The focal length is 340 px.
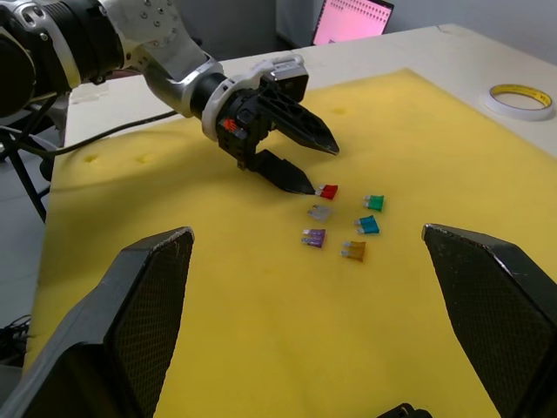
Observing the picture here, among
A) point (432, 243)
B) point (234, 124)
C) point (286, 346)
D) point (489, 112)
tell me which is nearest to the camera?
point (432, 243)

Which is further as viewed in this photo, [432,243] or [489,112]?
[489,112]

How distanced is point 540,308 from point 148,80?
13.71 inches

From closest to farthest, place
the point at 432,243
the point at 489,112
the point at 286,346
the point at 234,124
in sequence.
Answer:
the point at 432,243 < the point at 286,346 < the point at 234,124 < the point at 489,112

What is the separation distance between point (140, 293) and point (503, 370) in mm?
75

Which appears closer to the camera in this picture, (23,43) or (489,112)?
(23,43)

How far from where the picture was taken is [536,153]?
0.388m

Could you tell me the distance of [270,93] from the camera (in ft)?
0.974

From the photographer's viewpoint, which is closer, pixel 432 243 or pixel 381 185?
pixel 432 243

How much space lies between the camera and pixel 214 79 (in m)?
0.315

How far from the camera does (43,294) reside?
26.1cm

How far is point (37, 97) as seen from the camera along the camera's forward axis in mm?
258

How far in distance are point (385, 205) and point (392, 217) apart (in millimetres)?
16

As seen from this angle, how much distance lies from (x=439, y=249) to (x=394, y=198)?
0.800ft

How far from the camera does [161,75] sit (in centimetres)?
31.8

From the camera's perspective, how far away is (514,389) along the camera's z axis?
66 millimetres

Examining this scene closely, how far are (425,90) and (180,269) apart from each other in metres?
0.513

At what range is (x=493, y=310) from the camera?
0.071 metres

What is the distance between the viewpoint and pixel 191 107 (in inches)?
12.83

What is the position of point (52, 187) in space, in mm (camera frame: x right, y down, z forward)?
(-236, -19, 353)

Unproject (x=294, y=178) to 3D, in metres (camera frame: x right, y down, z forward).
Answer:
(0.016, -0.027, 0.345)

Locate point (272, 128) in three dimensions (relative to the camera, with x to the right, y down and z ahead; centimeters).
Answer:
(-0.6, -7.1, 31.2)

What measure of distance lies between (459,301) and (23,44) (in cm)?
30.9
